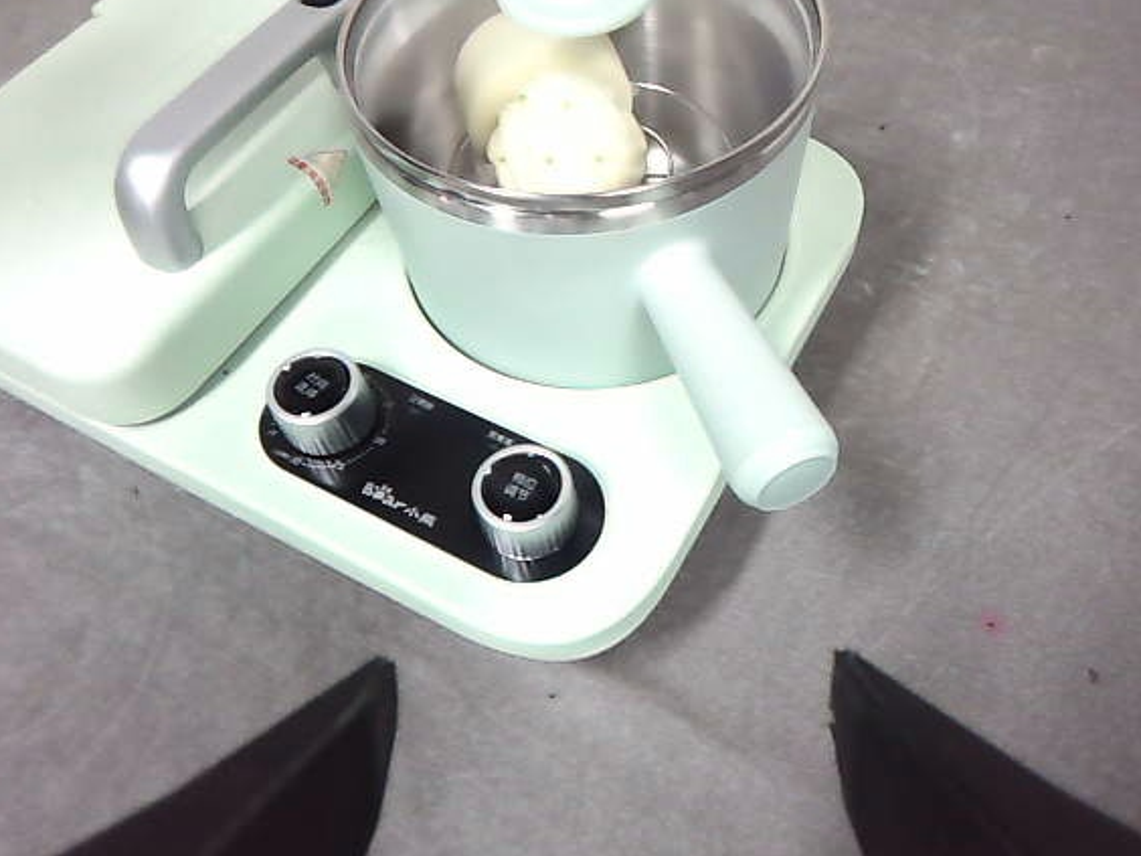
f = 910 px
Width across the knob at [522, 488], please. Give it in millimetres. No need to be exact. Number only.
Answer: 31
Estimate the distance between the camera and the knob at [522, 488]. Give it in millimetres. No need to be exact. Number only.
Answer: 293
